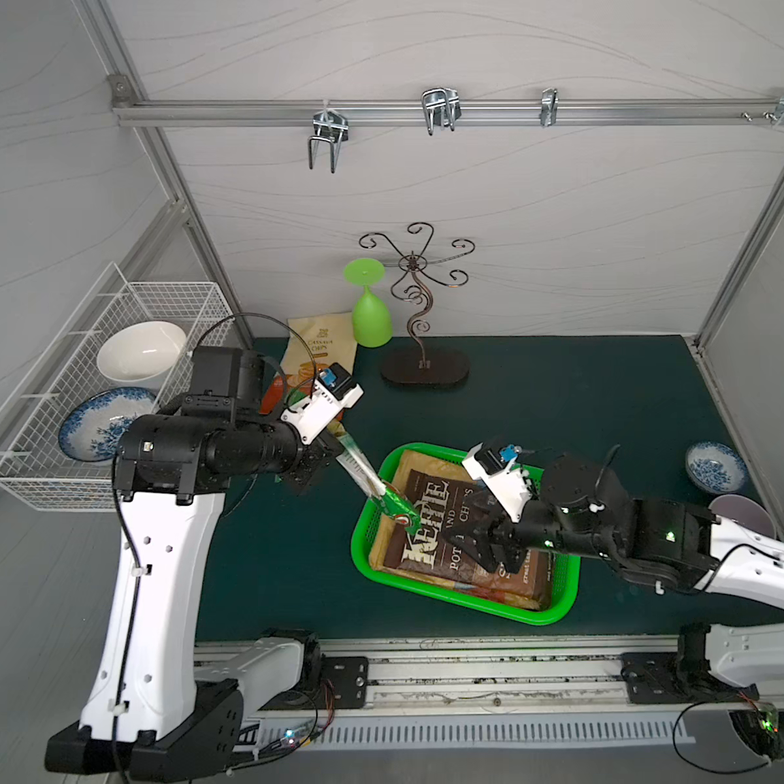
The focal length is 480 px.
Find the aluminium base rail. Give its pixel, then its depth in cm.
(567, 694), 74.2 cm
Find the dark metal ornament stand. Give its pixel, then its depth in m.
(421, 366), 1.167 m
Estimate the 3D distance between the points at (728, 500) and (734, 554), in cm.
54.8
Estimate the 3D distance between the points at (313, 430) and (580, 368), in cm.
81.1
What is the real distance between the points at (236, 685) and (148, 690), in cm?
13.1
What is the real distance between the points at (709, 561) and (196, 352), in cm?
52.7
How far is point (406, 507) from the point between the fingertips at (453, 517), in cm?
6.3
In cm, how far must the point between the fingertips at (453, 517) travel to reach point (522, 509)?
11.1
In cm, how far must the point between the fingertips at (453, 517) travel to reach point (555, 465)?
19.3
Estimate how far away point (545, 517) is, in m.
0.53
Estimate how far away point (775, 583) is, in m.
0.43
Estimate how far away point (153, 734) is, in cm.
35.1
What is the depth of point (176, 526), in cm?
37.5
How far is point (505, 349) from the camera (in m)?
1.23
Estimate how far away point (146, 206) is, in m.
0.87
